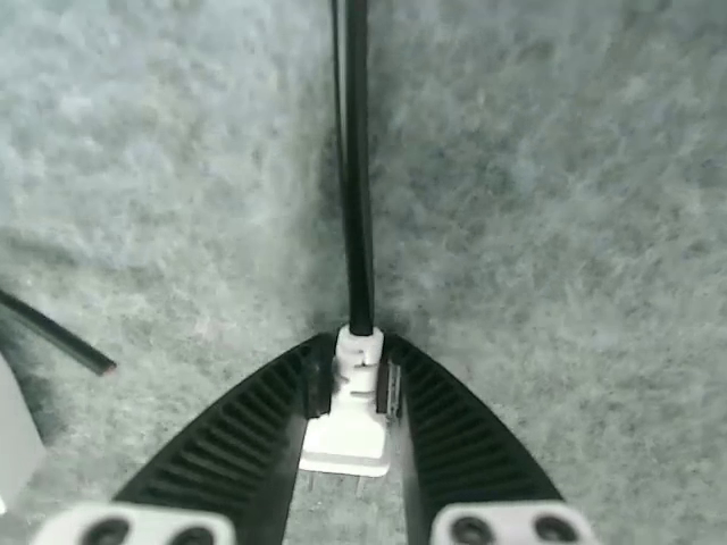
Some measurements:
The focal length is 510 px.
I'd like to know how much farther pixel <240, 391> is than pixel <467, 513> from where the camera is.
about 0.028 m
